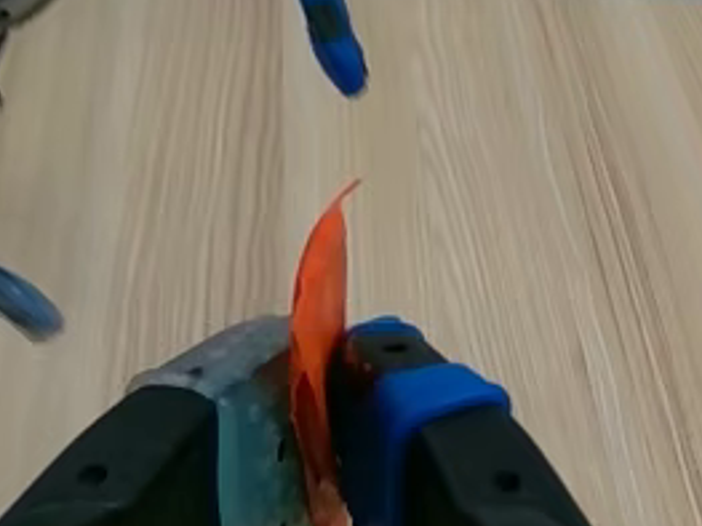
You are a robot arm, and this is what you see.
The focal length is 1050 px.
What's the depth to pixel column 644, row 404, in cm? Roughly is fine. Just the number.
47
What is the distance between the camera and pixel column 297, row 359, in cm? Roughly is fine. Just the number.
12
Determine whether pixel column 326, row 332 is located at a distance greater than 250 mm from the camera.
No.
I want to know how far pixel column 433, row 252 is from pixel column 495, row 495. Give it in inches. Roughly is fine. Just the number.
18
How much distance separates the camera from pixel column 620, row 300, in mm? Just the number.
519
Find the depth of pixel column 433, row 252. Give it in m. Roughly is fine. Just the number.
0.53
